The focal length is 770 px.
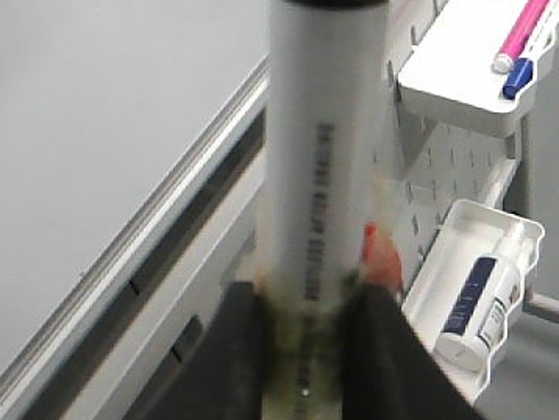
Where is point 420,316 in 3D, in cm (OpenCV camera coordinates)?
(12.1, 9.0, 66.9)

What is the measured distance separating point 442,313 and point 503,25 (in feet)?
0.817

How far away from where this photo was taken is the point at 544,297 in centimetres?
115.0

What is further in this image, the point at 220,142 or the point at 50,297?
the point at 220,142

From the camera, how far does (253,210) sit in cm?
39.5

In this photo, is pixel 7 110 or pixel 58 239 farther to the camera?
pixel 58 239

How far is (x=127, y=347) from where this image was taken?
348mm

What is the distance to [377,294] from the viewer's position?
4.30 inches

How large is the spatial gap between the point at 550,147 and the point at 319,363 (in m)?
1.373

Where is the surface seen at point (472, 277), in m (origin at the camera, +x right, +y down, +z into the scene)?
(0.165, 0.057, 0.666)

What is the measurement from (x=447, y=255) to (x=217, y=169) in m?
0.389

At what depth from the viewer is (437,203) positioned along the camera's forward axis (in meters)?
0.686

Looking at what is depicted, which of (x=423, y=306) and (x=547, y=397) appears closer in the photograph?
(x=423, y=306)

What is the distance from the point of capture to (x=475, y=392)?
0.634 meters

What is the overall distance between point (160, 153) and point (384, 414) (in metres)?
0.251

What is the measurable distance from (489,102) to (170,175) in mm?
269

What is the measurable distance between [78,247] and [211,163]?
0.250 ft

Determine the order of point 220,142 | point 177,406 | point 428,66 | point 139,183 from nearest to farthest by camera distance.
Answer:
point 177,406
point 139,183
point 220,142
point 428,66

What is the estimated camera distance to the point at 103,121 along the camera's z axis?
0.288m

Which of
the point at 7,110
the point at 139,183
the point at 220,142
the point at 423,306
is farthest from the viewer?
the point at 423,306

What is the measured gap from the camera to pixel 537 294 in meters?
1.161

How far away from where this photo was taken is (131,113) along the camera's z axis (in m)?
0.300

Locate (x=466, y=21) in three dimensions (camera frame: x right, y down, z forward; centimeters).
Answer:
(14.2, -14.3, 57.1)
